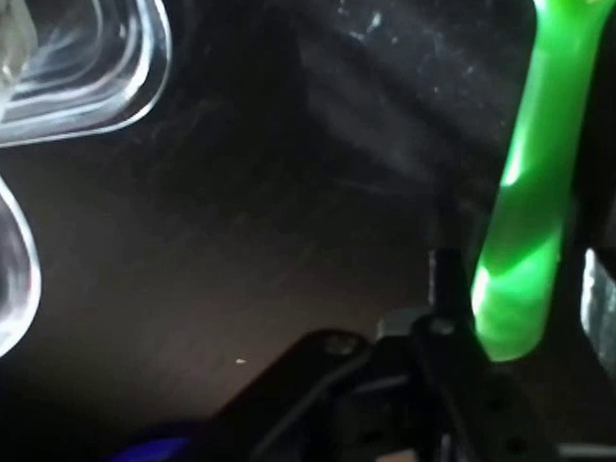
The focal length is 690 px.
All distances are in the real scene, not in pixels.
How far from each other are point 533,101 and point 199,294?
106 millimetres

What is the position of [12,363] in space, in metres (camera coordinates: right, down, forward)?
(-0.088, 0.040, 0.225)

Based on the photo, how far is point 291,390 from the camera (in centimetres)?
10.9

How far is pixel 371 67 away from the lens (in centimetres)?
14.7

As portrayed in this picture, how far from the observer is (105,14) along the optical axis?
0.486 feet

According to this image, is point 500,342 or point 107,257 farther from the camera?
point 107,257

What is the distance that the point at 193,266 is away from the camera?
190 millimetres

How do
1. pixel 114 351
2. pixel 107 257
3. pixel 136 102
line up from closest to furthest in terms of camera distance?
pixel 136 102 → pixel 107 257 → pixel 114 351

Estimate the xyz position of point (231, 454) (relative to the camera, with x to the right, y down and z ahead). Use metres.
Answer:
(-0.010, 0.030, 0.096)

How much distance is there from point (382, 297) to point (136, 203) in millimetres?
68

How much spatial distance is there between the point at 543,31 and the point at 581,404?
0.130 metres

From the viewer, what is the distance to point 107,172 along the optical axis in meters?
0.174

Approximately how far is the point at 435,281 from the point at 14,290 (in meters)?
0.081

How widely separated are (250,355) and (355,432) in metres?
0.095

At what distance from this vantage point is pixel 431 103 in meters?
0.150

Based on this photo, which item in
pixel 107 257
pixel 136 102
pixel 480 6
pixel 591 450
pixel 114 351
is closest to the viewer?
pixel 591 450

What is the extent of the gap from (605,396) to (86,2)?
17.7 centimetres

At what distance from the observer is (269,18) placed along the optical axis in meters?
0.143

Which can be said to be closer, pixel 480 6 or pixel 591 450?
pixel 591 450

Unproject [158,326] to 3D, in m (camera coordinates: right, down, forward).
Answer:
(-0.042, 0.027, 0.207)

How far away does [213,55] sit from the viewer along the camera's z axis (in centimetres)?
15.0

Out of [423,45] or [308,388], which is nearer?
[308,388]

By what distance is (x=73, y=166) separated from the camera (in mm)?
175
